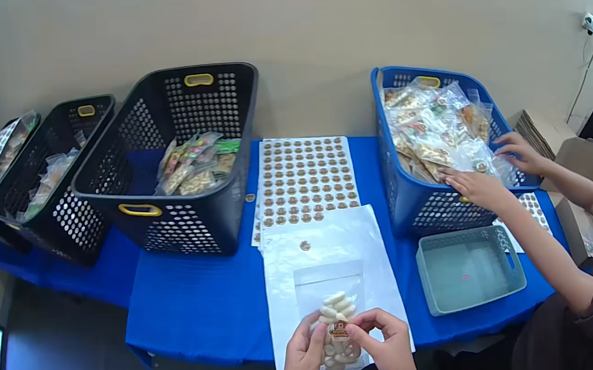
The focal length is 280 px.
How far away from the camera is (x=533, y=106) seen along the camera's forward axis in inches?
59.27

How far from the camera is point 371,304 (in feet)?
2.27

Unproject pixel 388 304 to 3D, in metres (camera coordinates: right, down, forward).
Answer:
(0.241, 0.323, 0.673)

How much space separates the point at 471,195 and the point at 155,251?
0.86m

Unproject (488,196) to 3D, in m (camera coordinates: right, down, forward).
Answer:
(0.383, 0.025, 0.465)

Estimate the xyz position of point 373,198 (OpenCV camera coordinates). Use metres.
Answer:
(0.253, 0.044, 0.895)

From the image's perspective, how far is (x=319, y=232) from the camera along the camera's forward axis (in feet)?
2.75

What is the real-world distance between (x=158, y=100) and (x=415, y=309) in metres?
1.06

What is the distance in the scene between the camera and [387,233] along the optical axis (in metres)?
0.81

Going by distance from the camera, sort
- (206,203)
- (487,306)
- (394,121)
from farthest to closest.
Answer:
(394,121) → (487,306) → (206,203)

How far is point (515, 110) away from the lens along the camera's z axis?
5.466 ft

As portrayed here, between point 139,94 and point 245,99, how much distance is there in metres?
0.38

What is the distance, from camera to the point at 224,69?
2.772ft

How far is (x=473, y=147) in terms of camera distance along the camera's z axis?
0.77 m

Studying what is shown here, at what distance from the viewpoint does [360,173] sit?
3.221 ft

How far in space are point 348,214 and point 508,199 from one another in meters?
0.51

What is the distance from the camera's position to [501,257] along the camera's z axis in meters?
0.71

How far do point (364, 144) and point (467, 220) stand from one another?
50.7cm

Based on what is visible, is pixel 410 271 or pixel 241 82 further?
pixel 241 82

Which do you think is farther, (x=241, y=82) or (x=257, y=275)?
(x=241, y=82)

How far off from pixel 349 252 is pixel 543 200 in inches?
37.96

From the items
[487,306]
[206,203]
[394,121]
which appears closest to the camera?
[206,203]

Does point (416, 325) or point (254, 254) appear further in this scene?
point (254, 254)
